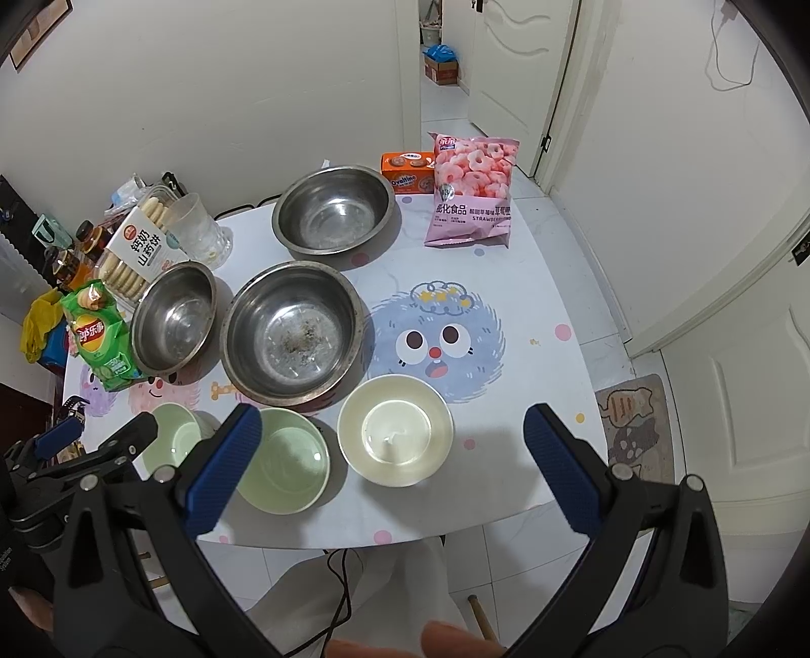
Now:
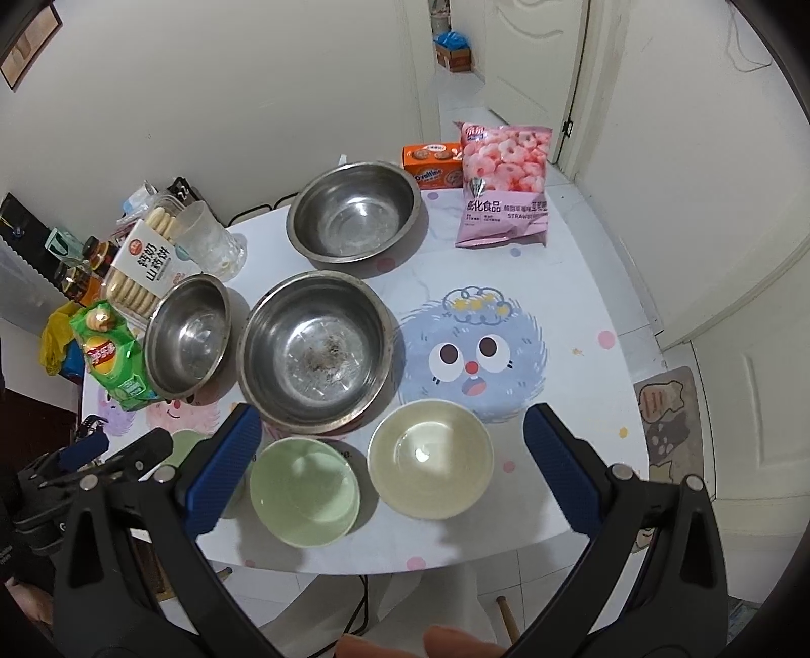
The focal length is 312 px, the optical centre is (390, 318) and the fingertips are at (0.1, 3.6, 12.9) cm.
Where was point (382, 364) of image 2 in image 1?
[353, 347]
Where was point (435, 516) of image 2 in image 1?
[399, 483]
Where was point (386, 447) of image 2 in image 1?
[354, 423]
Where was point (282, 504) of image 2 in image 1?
[255, 477]
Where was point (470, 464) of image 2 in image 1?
[433, 440]
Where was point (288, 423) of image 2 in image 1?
[265, 396]
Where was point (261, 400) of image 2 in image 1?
[241, 376]
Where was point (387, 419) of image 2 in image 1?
[356, 396]
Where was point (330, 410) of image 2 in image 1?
[304, 387]
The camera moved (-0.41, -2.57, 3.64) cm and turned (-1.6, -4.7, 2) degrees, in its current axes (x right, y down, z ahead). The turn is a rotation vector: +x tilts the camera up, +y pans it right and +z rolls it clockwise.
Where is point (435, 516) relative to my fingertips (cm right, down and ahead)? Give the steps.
In image 1: (399, 483)
Lens distortion: too large to triangulate
Depth by eye ≈ 23.1 cm
Right of the camera ≈ 3.9 cm
Down from the camera ≈ 17.3 cm
From the fingertips = (right, down, depth) - fingertips = (3.9, 17.3, 23.1) - (0.1, 3.6, 12.9) = (3.8, 13.7, 10.2) cm
Between the fingers? no
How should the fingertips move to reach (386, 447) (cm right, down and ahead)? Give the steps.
In image 1: (354, 423)
Lens distortion: too large to triangulate
Depth by eye ≈ 29.0 cm
Right of the camera ≈ -0.4 cm
Down from the camera ≈ 12.8 cm
From the fingertips = (right, down, depth) - fingertips = (-0.4, 12.8, 29.0) - (0.1, 3.6, 12.9) = (-0.5, 9.2, 16.1) cm
Between the fingers? no
